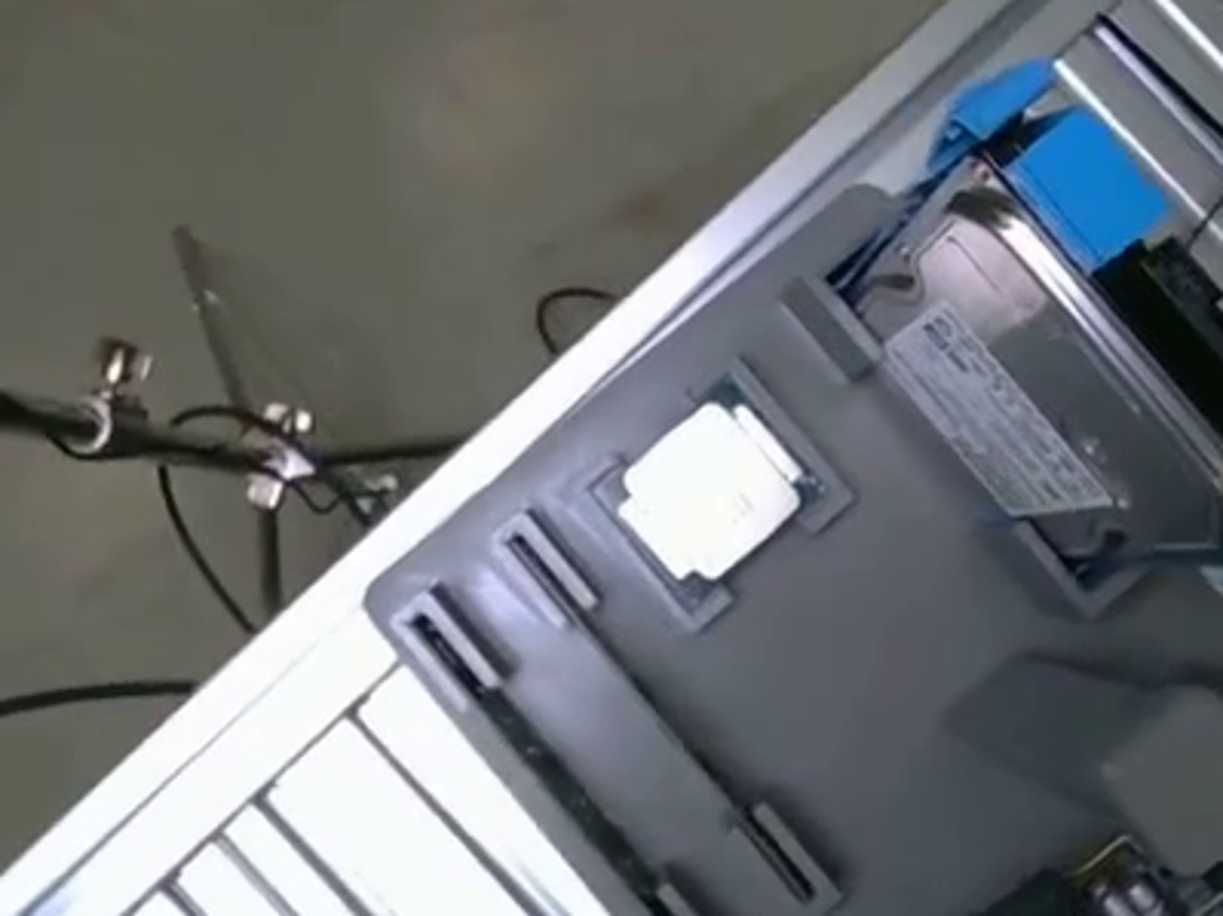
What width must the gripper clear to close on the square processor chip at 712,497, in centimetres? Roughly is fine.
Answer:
5 cm
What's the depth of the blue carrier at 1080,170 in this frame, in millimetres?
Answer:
222 mm
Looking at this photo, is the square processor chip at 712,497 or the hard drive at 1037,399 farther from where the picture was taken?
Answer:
the square processor chip
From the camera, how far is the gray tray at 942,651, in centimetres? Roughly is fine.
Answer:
37 cm
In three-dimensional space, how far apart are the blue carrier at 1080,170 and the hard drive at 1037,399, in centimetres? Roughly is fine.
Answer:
6 cm
